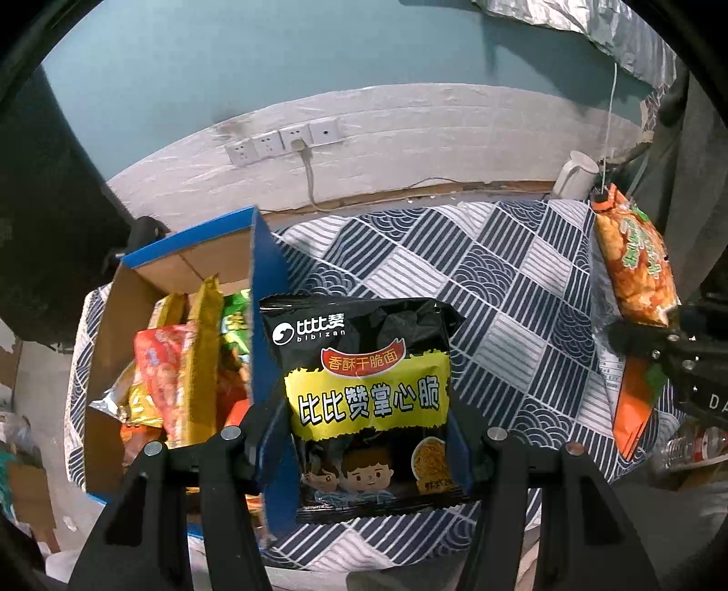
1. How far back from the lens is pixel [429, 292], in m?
0.317 m
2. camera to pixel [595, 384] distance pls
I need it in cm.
24.3 cm
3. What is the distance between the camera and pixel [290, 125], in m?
0.644 m
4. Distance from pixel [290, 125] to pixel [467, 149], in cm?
55.6 cm
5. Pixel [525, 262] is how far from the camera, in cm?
33.2 cm
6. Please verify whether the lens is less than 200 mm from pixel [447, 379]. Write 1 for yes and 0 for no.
1
